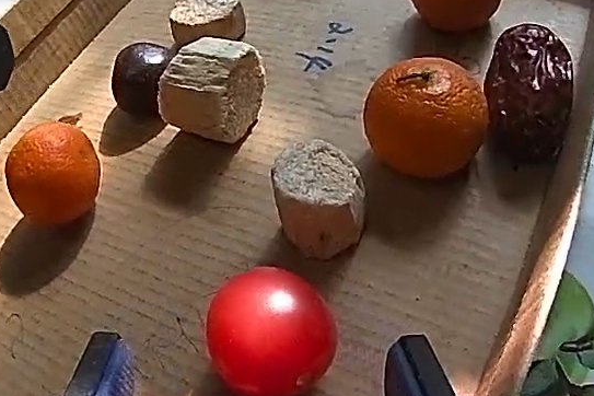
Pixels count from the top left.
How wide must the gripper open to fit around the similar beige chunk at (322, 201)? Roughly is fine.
2cm

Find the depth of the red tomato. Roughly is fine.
15cm

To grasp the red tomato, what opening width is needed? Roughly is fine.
3cm

